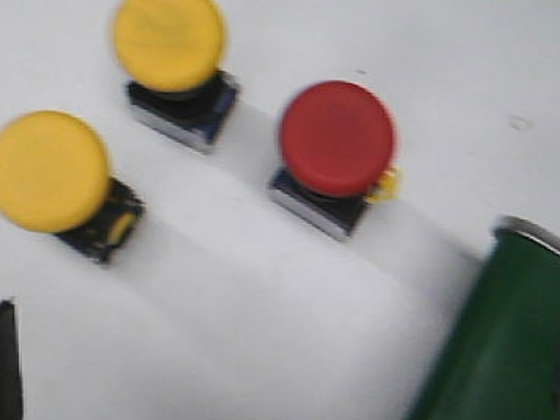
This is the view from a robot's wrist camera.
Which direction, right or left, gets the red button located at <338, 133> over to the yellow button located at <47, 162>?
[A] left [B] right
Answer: [A] left
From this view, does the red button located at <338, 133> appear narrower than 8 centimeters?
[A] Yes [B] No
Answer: [A] Yes
